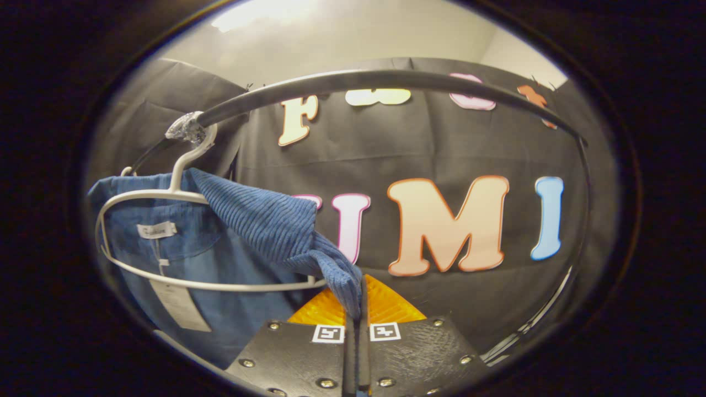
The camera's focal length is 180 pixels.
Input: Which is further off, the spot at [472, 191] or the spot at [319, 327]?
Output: the spot at [472, 191]
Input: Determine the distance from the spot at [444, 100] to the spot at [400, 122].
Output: 20.1 cm
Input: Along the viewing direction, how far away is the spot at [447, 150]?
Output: 43.9 cm
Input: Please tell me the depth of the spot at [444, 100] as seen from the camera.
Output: 44.8 cm
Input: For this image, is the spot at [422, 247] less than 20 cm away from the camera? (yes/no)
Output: no
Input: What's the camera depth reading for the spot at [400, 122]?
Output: 49.2 cm
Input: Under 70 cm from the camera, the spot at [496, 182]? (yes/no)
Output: yes
